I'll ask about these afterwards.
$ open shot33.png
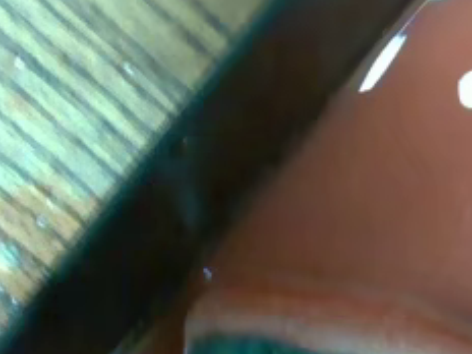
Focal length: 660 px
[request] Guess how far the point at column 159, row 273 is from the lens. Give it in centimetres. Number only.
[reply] 11
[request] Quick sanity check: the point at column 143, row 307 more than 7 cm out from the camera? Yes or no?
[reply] Yes.
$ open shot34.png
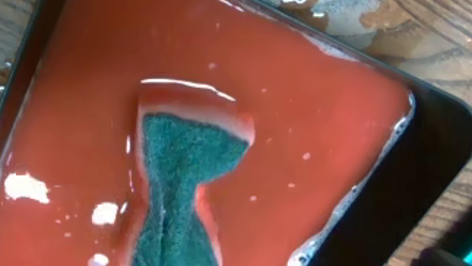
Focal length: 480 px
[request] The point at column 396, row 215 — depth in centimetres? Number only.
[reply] 24
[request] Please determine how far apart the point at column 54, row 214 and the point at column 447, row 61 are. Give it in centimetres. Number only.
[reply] 21
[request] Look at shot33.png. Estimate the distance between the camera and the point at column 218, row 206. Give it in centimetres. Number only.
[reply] 11
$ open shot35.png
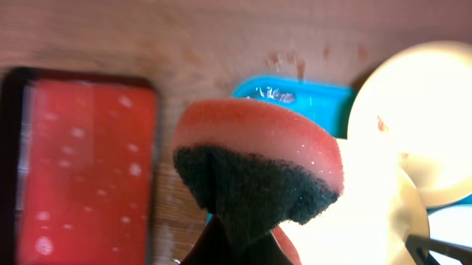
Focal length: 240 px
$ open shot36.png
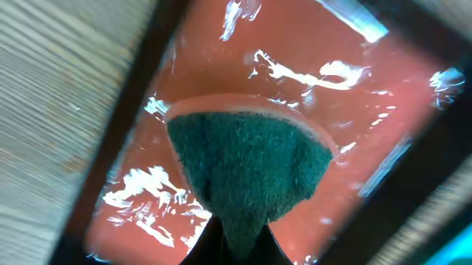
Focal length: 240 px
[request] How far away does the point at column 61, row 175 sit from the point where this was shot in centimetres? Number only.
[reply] 18
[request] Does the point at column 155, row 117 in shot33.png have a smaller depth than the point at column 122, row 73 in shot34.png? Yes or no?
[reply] Yes.
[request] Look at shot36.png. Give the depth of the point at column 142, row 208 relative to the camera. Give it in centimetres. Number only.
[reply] 19
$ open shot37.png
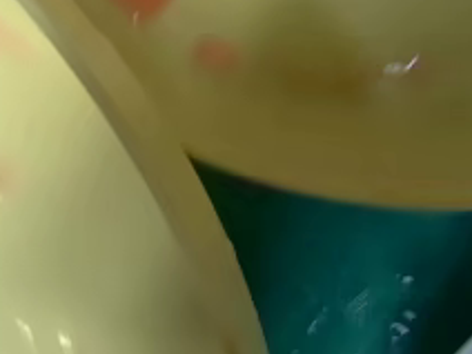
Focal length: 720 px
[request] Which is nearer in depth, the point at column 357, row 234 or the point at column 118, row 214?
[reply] point at column 118, row 214
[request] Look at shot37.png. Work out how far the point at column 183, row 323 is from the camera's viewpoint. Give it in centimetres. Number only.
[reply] 11
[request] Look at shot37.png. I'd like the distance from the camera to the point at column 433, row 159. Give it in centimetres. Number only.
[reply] 12
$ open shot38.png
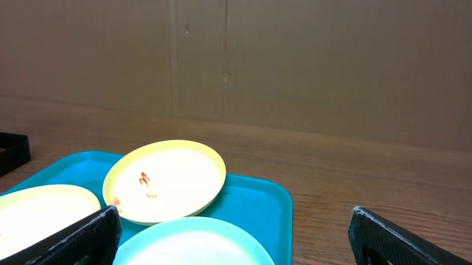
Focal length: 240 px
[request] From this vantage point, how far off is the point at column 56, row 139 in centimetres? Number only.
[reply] 54
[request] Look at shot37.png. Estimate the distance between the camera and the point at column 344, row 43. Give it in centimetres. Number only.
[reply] 13
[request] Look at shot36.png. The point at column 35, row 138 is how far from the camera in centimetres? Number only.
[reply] 17
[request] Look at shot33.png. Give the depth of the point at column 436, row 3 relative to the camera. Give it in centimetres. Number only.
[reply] 10
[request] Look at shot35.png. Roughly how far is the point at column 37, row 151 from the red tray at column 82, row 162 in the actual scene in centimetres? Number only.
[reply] 6
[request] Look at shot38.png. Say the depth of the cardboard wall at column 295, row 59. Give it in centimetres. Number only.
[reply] 56
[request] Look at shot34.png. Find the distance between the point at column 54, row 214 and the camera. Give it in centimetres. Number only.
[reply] 23
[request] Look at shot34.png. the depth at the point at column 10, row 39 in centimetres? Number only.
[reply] 19
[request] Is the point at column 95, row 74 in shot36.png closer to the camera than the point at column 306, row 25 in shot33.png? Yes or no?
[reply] No.
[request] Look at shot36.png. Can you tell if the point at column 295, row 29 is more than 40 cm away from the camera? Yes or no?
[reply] No.
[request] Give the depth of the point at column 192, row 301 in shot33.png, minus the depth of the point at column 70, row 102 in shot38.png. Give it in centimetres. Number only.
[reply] -64
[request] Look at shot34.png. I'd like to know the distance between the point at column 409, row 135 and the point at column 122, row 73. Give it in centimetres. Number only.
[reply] 14
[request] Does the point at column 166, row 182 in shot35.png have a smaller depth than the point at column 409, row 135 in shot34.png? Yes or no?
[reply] No.
